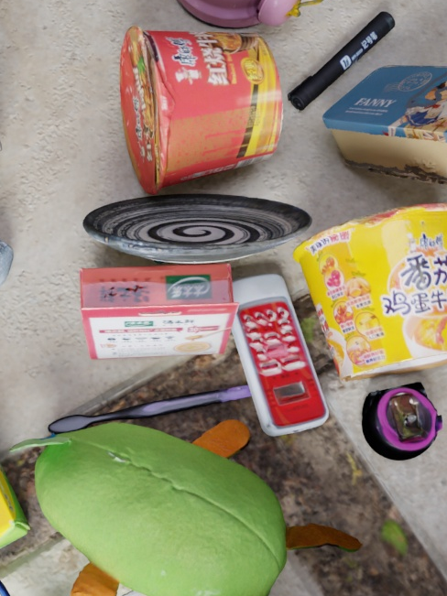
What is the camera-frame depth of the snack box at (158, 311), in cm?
64.4
